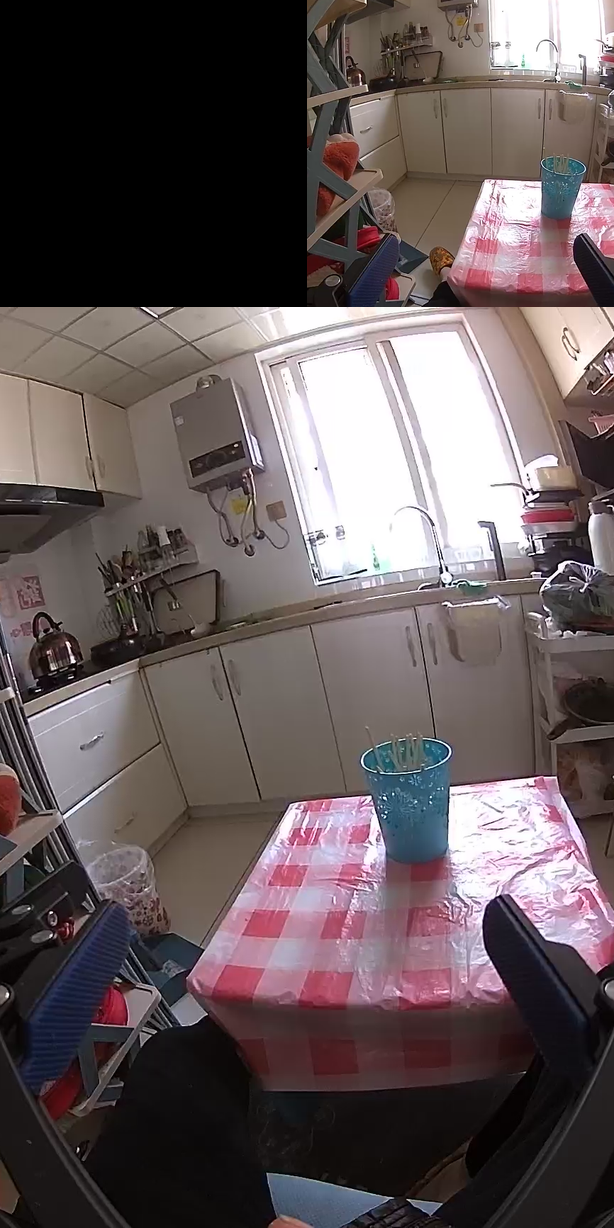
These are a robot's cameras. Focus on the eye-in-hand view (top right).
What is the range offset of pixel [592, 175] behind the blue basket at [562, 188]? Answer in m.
0.79 metres.
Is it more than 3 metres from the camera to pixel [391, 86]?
No.
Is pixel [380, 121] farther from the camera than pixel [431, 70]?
No.
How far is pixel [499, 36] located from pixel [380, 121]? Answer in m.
1.30 metres.
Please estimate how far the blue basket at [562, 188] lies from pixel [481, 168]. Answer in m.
1.13 metres.
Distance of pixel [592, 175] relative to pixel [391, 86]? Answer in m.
1.71 metres.
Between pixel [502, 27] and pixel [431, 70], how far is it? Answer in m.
0.78 metres.
